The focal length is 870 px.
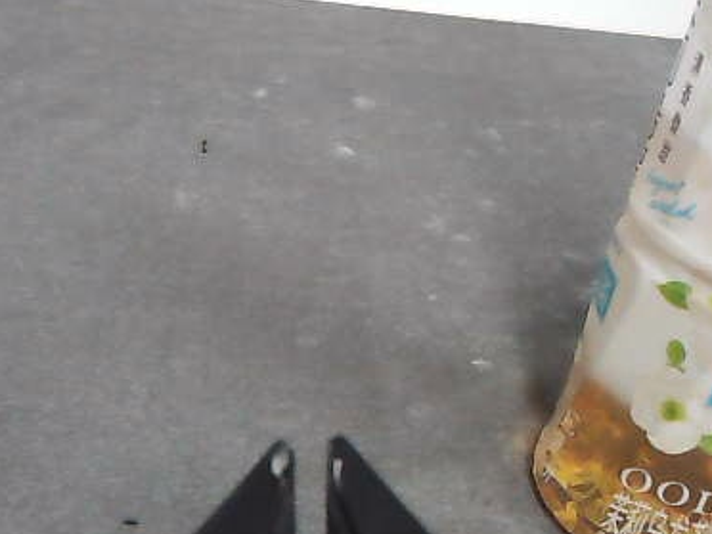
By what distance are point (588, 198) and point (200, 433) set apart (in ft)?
0.88

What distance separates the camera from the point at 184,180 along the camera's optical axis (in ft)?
1.38

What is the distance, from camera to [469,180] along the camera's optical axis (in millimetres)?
465

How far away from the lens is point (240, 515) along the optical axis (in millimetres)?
97

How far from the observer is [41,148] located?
1.398 ft

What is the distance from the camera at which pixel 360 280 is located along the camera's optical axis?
14.62 inches

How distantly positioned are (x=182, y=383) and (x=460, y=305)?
126 millimetres

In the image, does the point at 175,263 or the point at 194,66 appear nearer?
the point at 175,263

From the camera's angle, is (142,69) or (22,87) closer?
(22,87)

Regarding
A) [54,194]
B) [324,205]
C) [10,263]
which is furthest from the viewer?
[324,205]

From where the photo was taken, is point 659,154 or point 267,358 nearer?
point 659,154

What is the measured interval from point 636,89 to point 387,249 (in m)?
0.31

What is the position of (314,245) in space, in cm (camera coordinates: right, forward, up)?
(-1.9, 38.9, 0.9)

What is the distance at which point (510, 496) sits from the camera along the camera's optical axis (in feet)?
0.93

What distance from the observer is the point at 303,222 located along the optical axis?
403 millimetres

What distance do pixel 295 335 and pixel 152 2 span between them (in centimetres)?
39.3

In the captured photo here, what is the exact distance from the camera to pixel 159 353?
0.31m

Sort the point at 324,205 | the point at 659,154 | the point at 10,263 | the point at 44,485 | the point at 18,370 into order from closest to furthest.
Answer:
the point at 659,154, the point at 44,485, the point at 18,370, the point at 10,263, the point at 324,205

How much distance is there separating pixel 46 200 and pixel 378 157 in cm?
17.7

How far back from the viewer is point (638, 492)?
247 mm

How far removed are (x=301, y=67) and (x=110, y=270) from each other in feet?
0.86

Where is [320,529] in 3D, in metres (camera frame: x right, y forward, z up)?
(-0.011, 0.260, -0.078)

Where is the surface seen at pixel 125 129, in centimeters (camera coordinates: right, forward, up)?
(-12.2, 45.5, 7.3)
